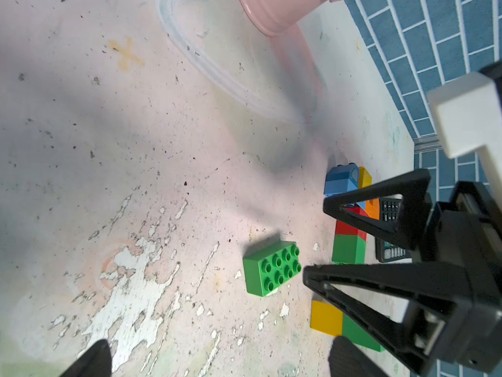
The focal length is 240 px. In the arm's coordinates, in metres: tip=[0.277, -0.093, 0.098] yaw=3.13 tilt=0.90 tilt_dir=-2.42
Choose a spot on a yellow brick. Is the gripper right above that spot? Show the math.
Yellow brick: at (327, 316)
Where the gripper would land: (128, 294)
Error right in the image ~ 0.233 m
Error up in the image ~ -0.061 m
Image right, in the arm's axes = (cos(yaw), sin(yaw)) = (cos(3.13), sin(3.13)) = (-1.000, 0.012)
Image up, in the arm's axes = (-sin(yaw), cos(yaw)) = (-0.012, -1.000)
Move = error right * image right + error up * image up = 0.233 * (-1.000, 0.012) + (-0.061) * (-0.012, -1.000) = (-0.232, 0.064) m
Target = tip + move = (0.277, -0.093) + (-0.232, 0.064) = (0.045, -0.029) m
Distance to move = sqrt((-0.232)**2 + 0.064**2) = 0.241 m
Lined up (within 0.02 m)? 0.241 >= 0.02, so no
